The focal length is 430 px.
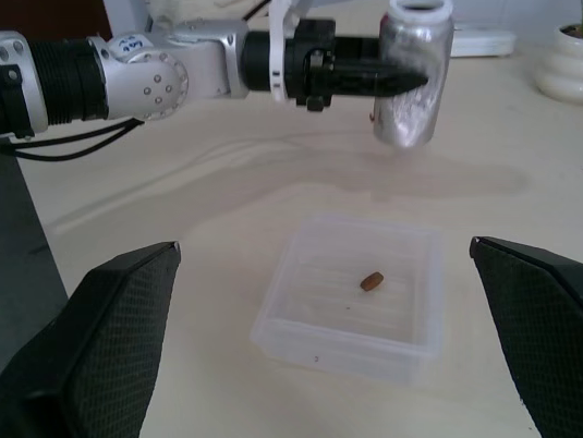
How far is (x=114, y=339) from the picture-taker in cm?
6.7

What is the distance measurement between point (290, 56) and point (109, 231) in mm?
207

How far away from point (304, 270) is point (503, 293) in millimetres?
235

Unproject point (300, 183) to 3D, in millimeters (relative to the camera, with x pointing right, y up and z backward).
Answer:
(7, 34, -415)

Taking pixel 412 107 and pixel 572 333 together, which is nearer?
pixel 572 333

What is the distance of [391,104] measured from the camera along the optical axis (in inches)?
13.51

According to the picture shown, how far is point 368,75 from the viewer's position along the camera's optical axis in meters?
0.32

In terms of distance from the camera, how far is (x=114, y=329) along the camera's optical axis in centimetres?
6.7

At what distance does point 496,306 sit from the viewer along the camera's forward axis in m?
0.09

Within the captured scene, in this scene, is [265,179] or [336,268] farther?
[265,179]

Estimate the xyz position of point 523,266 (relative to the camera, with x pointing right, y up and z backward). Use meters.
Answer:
(0.044, -0.009, -0.082)

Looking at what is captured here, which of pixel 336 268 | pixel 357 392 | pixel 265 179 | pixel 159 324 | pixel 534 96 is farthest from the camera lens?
pixel 534 96

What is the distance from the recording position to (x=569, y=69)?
534mm

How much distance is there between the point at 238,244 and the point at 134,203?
11.7 centimetres

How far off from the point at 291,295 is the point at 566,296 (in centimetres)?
24.1

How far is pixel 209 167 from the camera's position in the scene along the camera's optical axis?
43.9 centimetres

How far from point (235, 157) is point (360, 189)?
0.14m

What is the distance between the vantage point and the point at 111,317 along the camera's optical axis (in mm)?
66

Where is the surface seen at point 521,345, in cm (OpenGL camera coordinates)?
(4.4, -2.4, -8.2)

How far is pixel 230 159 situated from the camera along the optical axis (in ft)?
1.48

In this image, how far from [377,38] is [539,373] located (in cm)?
30.8

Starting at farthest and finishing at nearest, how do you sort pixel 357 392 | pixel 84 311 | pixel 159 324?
1. pixel 357 392
2. pixel 159 324
3. pixel 84 311
